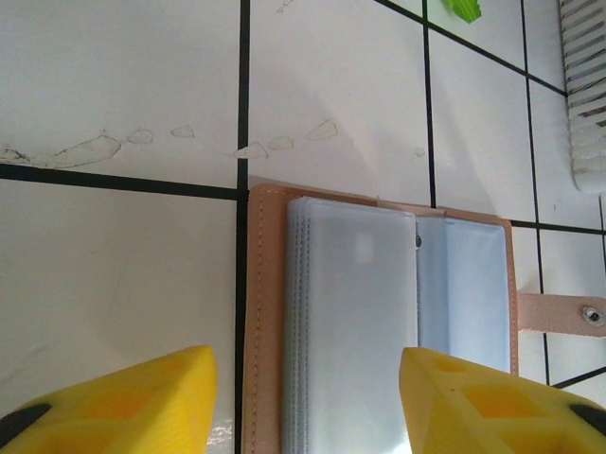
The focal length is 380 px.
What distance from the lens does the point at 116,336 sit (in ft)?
0.34

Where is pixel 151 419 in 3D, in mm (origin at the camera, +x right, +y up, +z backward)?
(-24, -31, -60)

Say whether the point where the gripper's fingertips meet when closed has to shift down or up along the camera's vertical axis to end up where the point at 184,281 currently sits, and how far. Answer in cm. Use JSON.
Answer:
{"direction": "up", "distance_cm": 1.8}

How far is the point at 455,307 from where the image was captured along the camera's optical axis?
0.17 meters

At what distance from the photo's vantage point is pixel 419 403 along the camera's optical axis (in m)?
0.08

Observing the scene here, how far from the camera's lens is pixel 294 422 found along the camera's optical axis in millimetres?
122

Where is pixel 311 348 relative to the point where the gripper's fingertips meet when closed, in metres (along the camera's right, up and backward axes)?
(0.002, -0.005, -0.030)

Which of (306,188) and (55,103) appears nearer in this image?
(55,103)

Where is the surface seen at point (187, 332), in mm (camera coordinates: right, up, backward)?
(-35, -32, -115)

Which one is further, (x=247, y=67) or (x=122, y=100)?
(x=247, y=67)

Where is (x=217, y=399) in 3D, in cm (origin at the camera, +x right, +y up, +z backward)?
(-2.7, -5.4, -11.8)

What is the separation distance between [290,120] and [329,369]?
3.59 inches

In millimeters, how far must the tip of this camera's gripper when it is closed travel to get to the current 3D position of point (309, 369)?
33

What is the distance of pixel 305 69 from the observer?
14.7 centimetres

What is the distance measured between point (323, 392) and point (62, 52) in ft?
0.43

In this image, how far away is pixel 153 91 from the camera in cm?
11.5

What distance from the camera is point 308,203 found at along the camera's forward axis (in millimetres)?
125

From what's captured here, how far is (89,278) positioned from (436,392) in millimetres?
91

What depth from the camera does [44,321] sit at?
0.10 metres

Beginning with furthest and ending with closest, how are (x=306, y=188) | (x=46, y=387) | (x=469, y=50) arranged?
(x=469, y=50)
(x=306, y=188)
(x=46, y=387)

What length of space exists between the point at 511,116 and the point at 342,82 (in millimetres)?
133

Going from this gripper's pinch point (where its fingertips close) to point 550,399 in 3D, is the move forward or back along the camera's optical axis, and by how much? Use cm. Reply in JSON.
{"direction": "back", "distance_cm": 2.8}

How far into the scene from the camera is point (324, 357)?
12.7 centimetres

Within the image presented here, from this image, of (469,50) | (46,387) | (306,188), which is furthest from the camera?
(469,50)

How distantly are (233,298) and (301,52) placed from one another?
9.8cm

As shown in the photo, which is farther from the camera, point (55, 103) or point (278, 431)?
point (278, 431)

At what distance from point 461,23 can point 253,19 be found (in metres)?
0.14
